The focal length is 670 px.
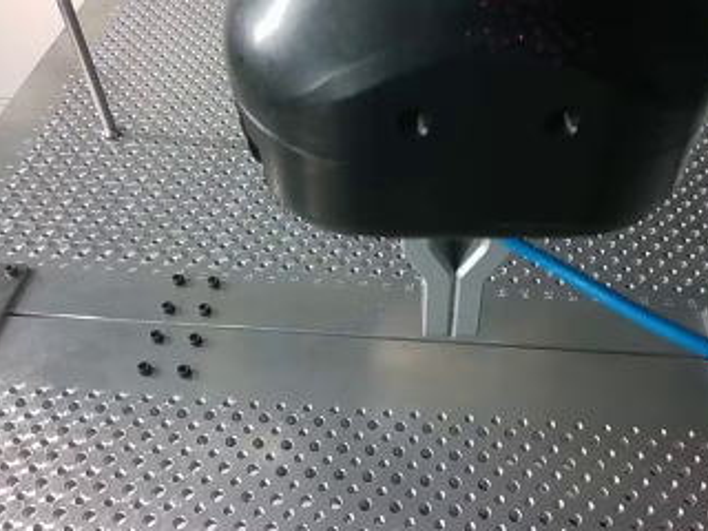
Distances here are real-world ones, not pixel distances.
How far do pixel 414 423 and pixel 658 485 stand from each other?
17.3 cm

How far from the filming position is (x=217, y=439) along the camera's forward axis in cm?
48.6

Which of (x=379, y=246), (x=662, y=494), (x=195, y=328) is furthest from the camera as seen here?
(x=379, y=246)

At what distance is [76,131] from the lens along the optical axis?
73.3cm

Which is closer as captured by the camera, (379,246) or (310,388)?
(310,388)

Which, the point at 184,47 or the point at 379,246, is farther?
the point at 184,47

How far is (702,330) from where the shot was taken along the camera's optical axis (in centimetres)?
53.2

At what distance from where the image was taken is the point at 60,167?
2.283 ft

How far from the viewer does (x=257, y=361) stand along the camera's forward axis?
20.83 inches

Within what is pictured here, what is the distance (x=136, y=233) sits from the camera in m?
0.630

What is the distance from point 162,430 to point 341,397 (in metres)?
0.130

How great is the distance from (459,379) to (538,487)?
0.326 feet

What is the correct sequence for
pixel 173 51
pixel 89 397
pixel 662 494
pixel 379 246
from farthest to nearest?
1. pixel 173 51
2. pixel 379 246
3. pixel 89 397
4. pixel 662 494

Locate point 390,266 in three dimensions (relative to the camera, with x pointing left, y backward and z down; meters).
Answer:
(-0.032, -0.593, 0.001)

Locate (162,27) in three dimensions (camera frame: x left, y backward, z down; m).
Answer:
(0.238, -0.873, -0.297)

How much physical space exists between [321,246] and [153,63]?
0.367 meters

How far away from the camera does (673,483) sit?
44.9 cm

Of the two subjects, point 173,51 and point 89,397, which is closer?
point 89,397

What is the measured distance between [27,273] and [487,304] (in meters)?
0.394

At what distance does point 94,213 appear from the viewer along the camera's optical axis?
0.648 m

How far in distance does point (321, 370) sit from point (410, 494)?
11.9 centimetres

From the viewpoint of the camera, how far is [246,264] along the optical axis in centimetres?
60.0

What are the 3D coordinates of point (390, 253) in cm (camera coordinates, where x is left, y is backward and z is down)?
(-3.3, -60.4, -1.1)
